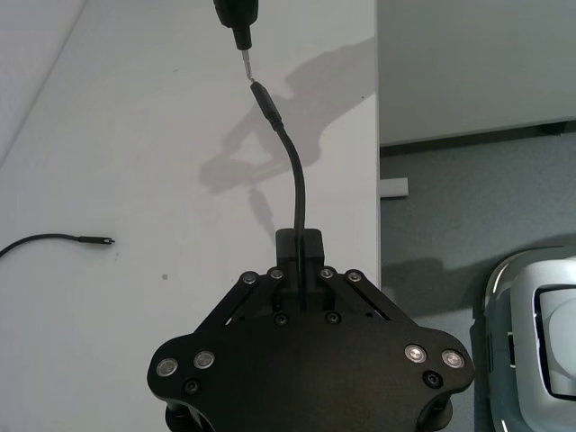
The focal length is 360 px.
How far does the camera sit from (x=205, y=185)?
325 mm

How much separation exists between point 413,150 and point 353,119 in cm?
107.2

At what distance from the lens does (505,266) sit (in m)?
1.01

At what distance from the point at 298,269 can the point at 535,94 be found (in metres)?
1.11

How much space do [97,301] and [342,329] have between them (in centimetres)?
27.2

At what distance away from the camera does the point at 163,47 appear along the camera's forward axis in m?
0.46

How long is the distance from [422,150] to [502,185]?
11.28 inches

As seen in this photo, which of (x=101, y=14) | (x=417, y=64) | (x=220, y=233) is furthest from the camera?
(x=417, y=64)

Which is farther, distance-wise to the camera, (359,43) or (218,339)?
(359,43)

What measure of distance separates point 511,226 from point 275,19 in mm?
1021

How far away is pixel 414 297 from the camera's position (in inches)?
42.43

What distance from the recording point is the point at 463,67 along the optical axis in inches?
34.57

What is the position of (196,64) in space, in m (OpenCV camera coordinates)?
(-0.107, -0.180, 0.415)

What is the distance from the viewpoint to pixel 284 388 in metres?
0.09

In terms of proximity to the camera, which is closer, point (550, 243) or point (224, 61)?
point (224, 61)

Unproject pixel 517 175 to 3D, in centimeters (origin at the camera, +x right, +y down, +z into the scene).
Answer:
(75.5, -13.5, 115.3)

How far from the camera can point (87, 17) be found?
22.70 inches

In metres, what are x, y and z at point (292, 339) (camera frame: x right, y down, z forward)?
(0.002, 0.037, 0.107)

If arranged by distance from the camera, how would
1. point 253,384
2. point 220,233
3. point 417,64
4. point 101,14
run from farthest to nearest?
point 417,64
point 101,14
point 220,233
point 253,384

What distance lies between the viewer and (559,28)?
30.56 inches

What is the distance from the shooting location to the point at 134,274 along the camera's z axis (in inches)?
12.11

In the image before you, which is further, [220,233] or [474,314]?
[474,314]

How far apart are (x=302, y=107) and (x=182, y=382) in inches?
11.12
